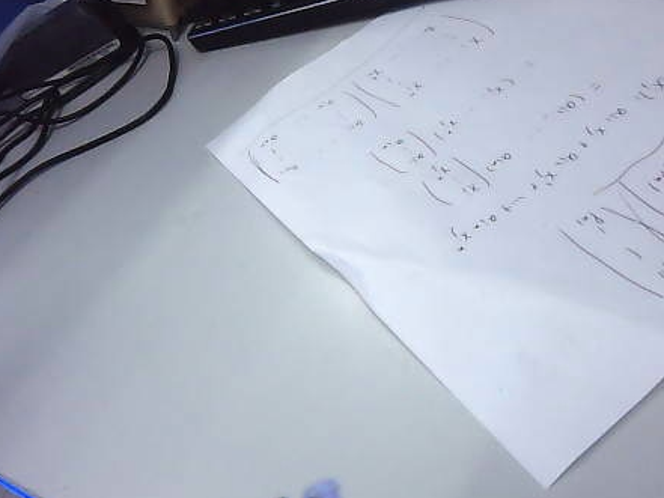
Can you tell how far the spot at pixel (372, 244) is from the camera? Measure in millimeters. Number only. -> 292
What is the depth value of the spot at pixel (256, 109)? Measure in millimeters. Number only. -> 418
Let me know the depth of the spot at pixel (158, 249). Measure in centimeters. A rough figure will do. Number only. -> 36
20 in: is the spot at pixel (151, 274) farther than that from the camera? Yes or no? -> no
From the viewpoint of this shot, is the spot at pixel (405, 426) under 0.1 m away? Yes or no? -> no
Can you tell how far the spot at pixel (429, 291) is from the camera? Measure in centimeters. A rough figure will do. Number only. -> 26
